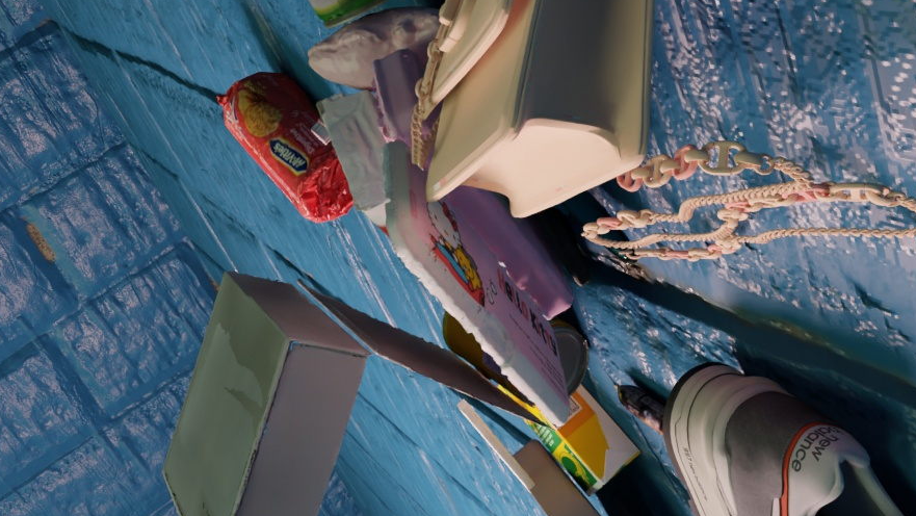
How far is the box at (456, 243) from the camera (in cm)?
54.4
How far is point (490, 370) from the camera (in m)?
0.69
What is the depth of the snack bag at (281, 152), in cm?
90.9
